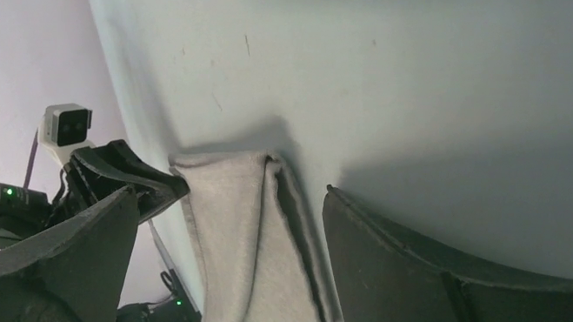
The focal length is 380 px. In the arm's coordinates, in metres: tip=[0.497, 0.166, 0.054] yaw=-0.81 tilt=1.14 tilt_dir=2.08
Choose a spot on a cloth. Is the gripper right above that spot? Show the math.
Cloth: pixel (264, 316)
Spot straight below the gripper: (312, 165)
Offset right in the picture ~ -0.025 m
Offset up in the picture ~ -0.171 m
Picture right, in the arm's axes = (cos(yaw), sin(yaw)) = (cos(-0.81), sin(-0.81)) = (0.689, -0.724)
Picture up, in the arm's axes = (-sin(yaw), cos(yaw)) = (0.724, 0.689)
Move = offset right * picture right + offset up * picture up = -0.025 * (0.689, -0.724) + (-0.171) * (0.724, 0.689) = (-0.141, -0.100) m
Target = tip + move = (0.497, 0.166) + (-0.141, -0.100) = (0.356, 0.066) m
Length of the move = sqrt((-0.141)**2 + (-0.100)**2) = 0.173 m
Lined up (within 0.02 m)? 0.173 >= 0.02, so no
